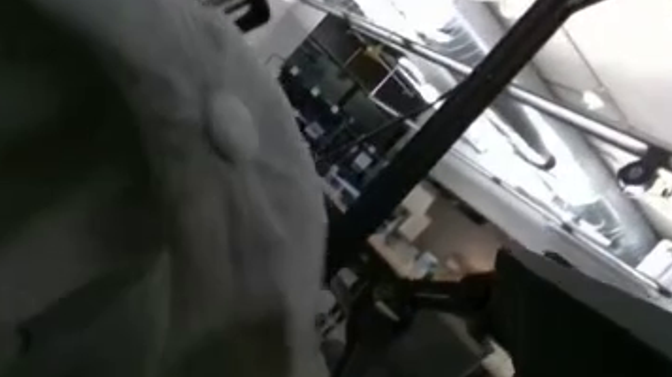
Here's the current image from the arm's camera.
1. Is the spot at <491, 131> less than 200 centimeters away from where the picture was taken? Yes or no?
no
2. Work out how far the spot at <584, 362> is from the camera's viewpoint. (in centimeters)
Its depth is about 8.5 centimeters.
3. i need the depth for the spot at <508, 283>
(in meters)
The spot at <508, 283> sits about 0.107 meters away.
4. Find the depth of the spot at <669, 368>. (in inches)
Depth: 2.8 inches.
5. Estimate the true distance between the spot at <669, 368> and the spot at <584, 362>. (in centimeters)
They're about 1.6 centimeters apart.
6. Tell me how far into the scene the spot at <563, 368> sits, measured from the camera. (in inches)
It's about 3.6 inches away.
